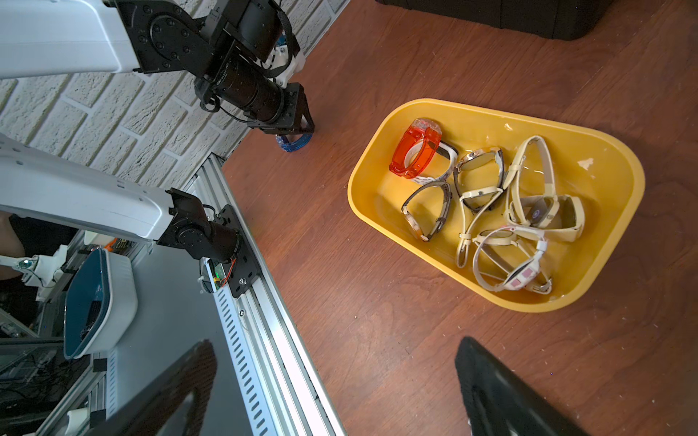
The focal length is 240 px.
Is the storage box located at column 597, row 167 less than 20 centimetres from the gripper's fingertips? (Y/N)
N
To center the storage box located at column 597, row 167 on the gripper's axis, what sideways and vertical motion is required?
23.2 centimetres right / 2.5 centimetres up
